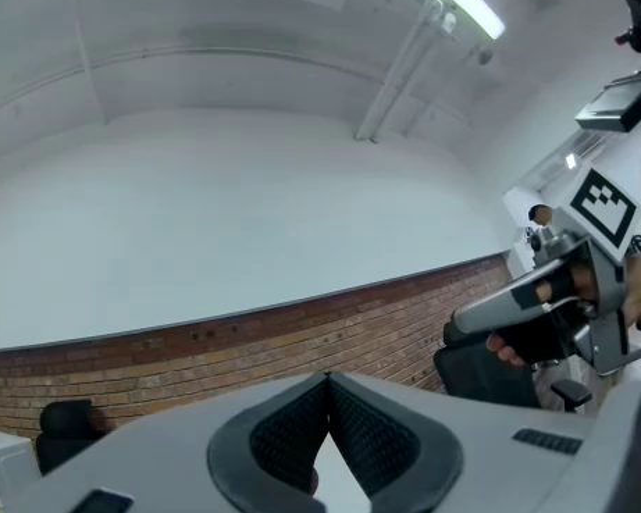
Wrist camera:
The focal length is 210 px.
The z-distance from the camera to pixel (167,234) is 0.91 metres.
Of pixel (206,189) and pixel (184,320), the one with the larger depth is pixel (206,189).
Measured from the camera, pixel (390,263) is 1.30 metres away.
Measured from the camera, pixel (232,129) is 1.39 metres away.
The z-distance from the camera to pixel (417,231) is 1.56 metres.
